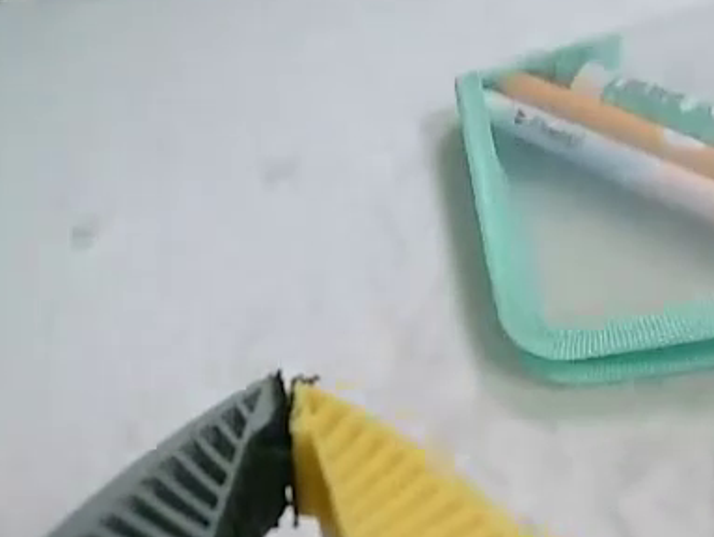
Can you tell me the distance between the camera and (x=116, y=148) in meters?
0.38

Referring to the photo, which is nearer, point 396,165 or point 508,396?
point 508,396

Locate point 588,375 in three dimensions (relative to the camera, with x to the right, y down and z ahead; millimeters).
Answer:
(69, 32, 256)

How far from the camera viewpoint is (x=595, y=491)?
0.24 metres

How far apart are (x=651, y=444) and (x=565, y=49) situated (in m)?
0.15

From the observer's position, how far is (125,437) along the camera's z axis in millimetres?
292

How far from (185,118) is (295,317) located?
0.13 m

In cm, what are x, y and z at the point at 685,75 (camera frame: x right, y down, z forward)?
(12.2, -7.2, 31.5)

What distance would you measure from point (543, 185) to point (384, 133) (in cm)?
7.3

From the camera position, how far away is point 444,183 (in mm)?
318

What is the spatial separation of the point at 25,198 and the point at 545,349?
0.25m

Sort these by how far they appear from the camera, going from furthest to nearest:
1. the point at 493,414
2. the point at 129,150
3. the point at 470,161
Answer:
the point at 129,150
the point at 470,161
the point at 493,414

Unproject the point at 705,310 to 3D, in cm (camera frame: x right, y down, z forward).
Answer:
(10.0, 1.2, 24.6)

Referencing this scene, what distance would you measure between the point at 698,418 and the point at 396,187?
0.446 ft

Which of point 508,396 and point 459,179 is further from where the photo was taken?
point 459,179

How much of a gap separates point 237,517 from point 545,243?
205 millimetres

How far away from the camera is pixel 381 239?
0.31 metres

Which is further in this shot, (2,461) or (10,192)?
(10,192)

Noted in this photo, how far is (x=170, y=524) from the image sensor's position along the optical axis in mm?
98

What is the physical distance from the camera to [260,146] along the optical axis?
1.171 feet

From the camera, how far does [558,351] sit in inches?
10.01

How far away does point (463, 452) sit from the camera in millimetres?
256

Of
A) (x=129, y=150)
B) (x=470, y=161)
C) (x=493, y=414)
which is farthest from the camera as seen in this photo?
(x=129, y=150)
